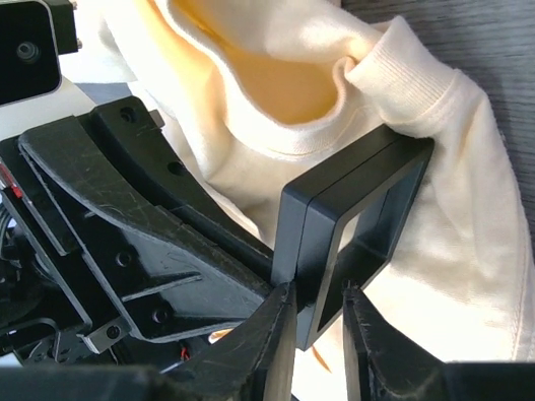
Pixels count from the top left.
aim check on the garment near 272,76, tolerance 3 centimeters
True or false?
=> false
Would a 5 centimeters advance of the TCP along its approach vector fall short of the garment near 272,76? True or false?
=> true
